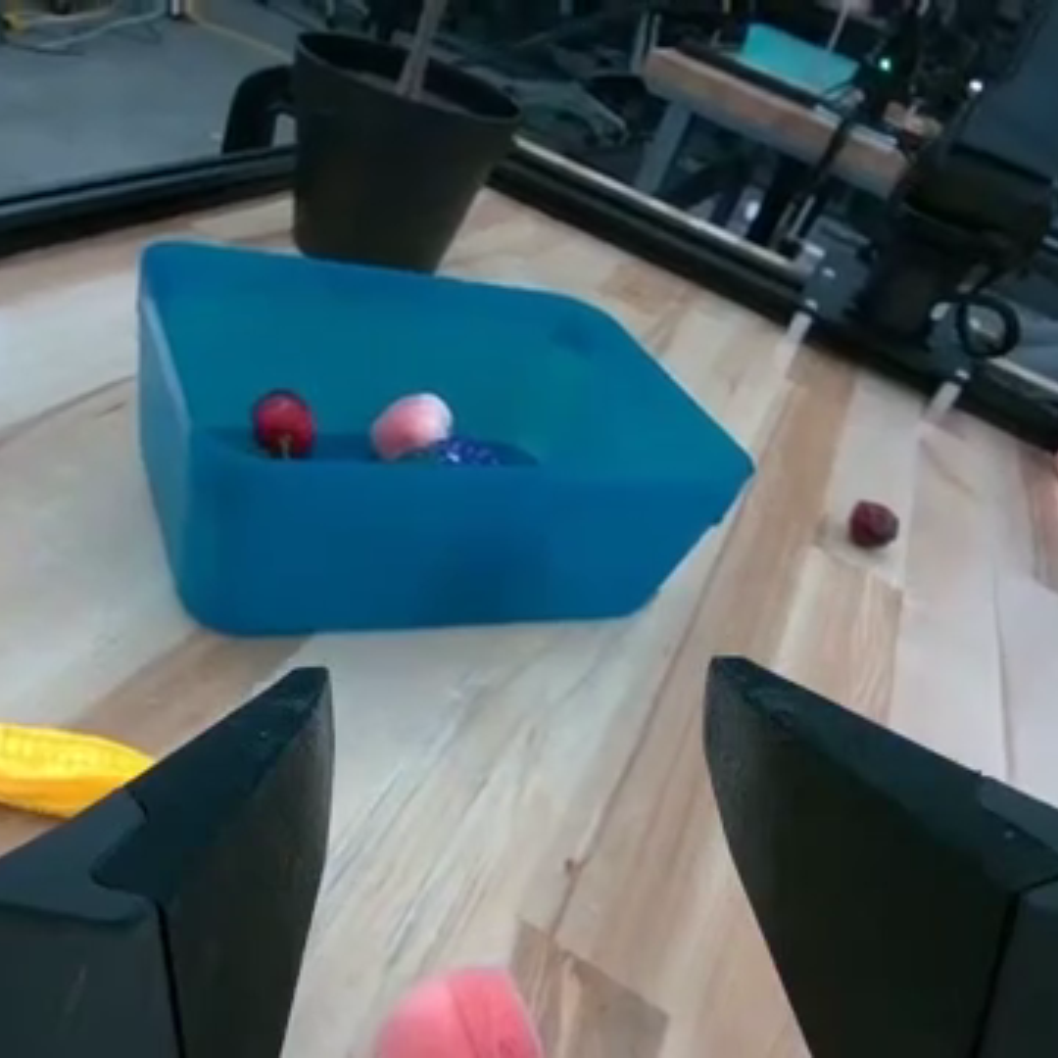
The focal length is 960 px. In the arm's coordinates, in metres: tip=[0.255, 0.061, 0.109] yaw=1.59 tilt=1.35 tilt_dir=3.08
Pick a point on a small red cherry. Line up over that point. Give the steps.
Small red cherry: pixel (283, 415)
Spot straight below the gripper: below the image
Offset right in the image: about -0.035 m
Offset up in the image: about 0.238 m
Image right, in the arm's axes = (cos(yaw), sin(yaw)) = (cos(1.59), sin(1.59)) = (-0.019, 1.000)
Image up, in the arm's axes = (-sin(yaw), cos(yaw)) = (-1.000, -0.019)
Move = offset right * image right + offset up * image up = -0.035 * (-0.019, 1.000) + 0.238 * (-1.000, -0.019) = (-0.237, -0.040) m
Goal = tip + move = (0.255, 0.061) + (-0.237, -0.040) = (0.018, 0.021) m
Distance to move = sqrt((-0.237)^2 + (-0.040)^2) = 0.240 m
Lined up already (within 0.02 m)? 0.240 >= 0.02, so no
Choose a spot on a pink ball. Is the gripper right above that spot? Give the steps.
Pink ball: pixel (412, 424)
Spot straight below the gripper: below the image
Offset right in the image: about 0.011 m
Offset up in the image: about 0.241 m
Image right, in the arm's axes = (cos(yaw), sin(yaw)) = (cos(1.59), sin(1.59)) = (-0.019, 1.000)
Image up, in the arm's axes = (-sin(yaw), cos(yaw)) = (-1.000, -0.019)
Move = offset right * image right + offset up * image up = 0.011 * (-0.019, 1.000) + 0.241 * (-1.000, -0.019) = (-0.241, 0.006) m
Goal = tip + move = (0.255, 0.061) + (-0.241, 0.006) = (0.014, 0.067) m
Distance to move = sqrt((-0.241)^2 + 0.006^2) = 0.241 m
Lined up (within 0.02 m)? 0.241 >= 0.02, so no
